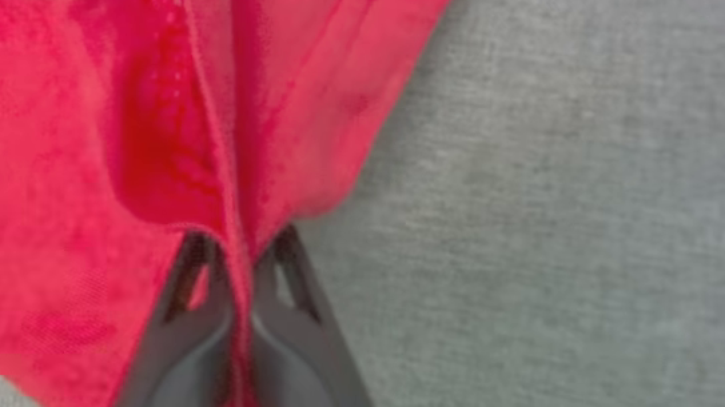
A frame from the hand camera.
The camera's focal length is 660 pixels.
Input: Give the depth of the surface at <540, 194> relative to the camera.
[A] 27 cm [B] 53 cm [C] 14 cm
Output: C
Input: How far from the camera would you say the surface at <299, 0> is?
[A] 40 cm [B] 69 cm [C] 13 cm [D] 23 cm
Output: C
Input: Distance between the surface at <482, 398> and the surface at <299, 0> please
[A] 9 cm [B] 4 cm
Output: A
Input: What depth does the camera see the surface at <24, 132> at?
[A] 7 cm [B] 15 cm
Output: B
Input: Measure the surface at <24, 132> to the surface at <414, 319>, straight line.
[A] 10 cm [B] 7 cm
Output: A
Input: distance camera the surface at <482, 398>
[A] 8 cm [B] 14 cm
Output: B
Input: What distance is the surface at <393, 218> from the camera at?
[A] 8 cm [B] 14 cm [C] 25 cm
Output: B
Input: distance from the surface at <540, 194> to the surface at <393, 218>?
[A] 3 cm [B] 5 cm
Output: A
